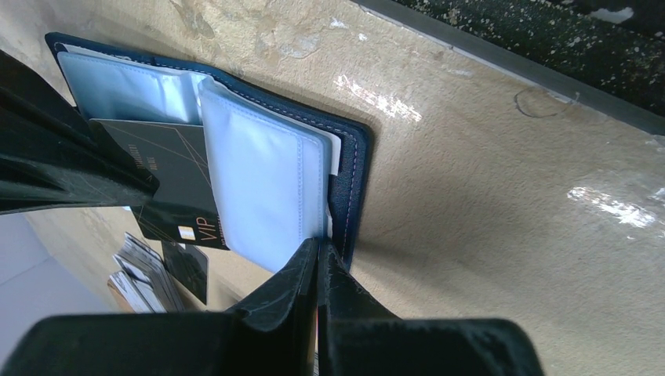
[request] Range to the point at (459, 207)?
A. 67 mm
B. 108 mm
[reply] B
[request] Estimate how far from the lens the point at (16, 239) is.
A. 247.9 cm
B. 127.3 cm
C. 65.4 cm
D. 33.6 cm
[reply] C
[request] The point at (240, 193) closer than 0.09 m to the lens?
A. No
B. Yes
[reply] A
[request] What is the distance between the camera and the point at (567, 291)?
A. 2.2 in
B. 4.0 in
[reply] B
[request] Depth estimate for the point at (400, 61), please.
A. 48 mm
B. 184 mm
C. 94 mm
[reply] C
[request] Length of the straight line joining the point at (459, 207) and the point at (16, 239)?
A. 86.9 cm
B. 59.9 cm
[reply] A
